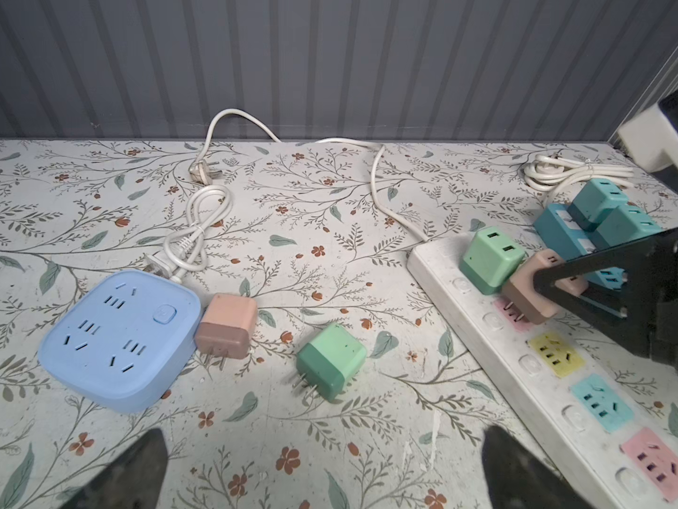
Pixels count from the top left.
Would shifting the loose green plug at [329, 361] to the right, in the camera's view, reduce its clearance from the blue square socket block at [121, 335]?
No.
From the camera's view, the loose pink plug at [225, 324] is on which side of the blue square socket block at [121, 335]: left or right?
Right.
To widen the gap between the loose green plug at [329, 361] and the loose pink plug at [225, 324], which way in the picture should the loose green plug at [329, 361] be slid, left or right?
Right.
